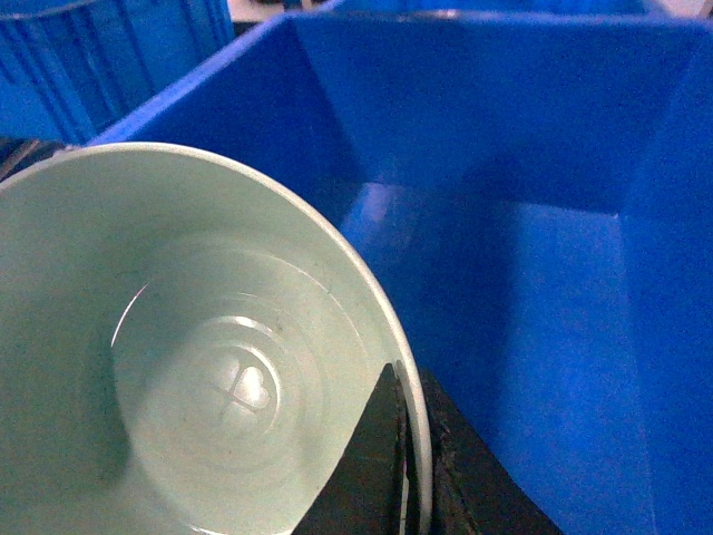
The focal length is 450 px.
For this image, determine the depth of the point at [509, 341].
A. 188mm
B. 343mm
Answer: B
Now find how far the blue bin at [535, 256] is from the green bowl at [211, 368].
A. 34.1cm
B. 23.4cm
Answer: A
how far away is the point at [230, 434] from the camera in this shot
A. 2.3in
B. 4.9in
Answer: B
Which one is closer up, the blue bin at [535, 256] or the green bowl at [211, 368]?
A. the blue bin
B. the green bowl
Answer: B
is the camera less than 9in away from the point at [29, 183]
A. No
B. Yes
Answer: B
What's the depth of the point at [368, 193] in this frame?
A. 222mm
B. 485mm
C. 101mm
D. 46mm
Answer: B
